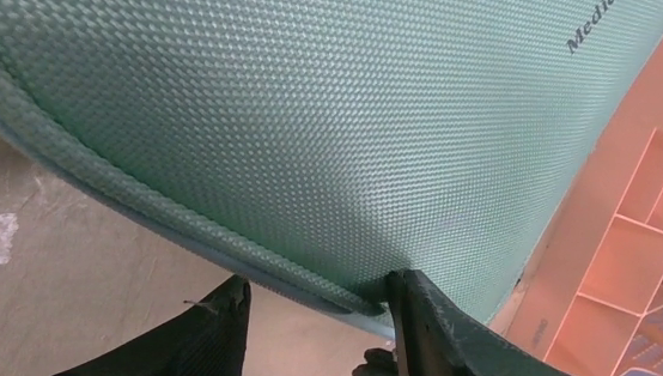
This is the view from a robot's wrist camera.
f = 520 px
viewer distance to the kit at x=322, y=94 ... 11.5 centimeters
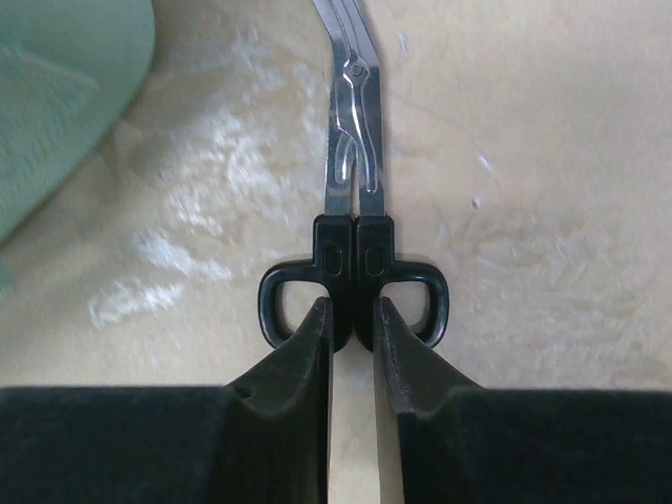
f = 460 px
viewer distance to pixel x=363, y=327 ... 15.1 centimeters
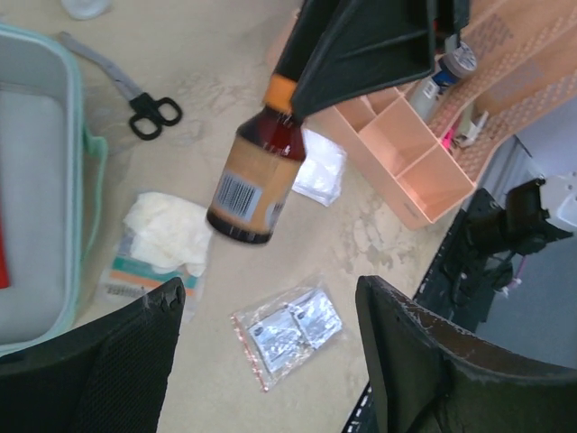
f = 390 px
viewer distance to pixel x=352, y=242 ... 51.5 centimeters
